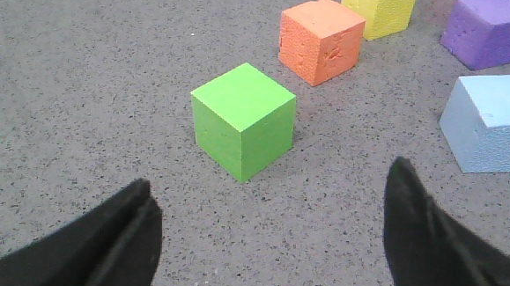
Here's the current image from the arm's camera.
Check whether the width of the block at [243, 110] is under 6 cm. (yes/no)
No.

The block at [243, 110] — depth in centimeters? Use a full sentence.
The camera is separated from the block at [243, 110] by 32.8 cm.

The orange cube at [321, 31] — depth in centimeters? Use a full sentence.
Looking through the camera, the orange cube at [321, 31] is about 41.4 cm away.

